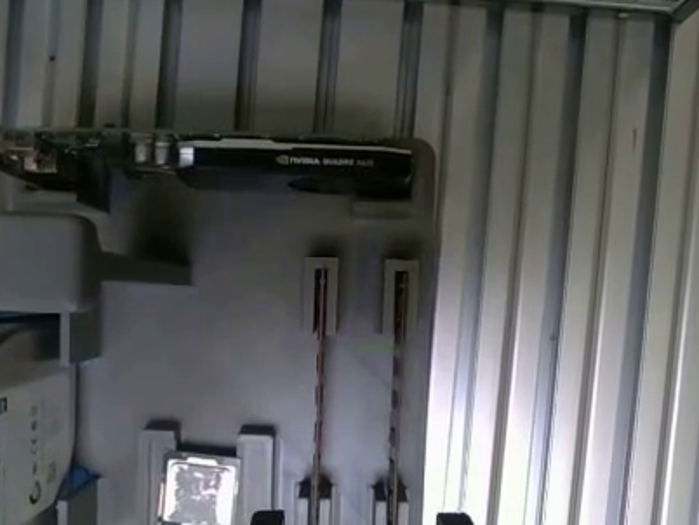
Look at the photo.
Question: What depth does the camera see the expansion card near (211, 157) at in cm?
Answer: Around 25.9 centimeters.

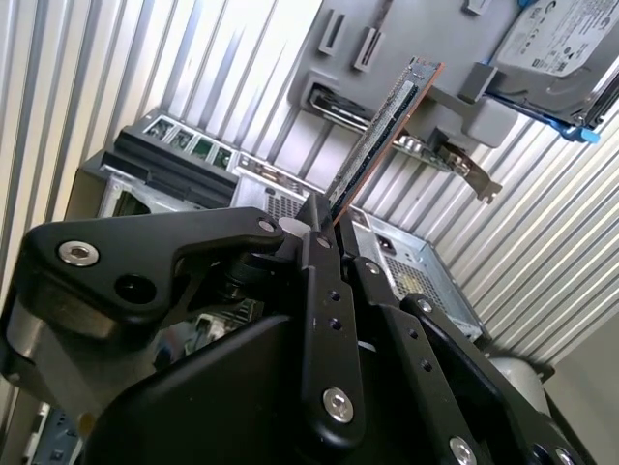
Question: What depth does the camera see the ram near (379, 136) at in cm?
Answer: Around 13.4 centimeters.

